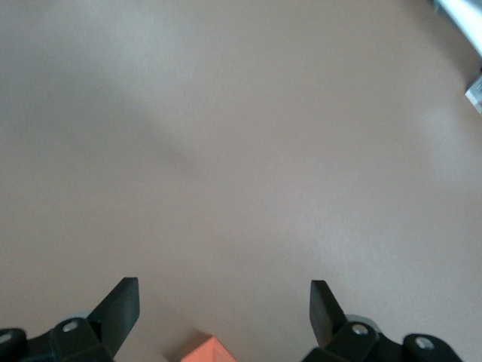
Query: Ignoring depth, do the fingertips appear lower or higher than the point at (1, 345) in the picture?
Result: Higher.
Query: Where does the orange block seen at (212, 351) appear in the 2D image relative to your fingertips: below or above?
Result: Below.
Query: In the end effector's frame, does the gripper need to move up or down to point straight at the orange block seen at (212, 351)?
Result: Down.
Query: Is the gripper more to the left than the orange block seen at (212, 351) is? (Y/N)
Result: N.
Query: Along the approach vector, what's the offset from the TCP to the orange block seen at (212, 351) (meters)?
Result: ~0.222 m.
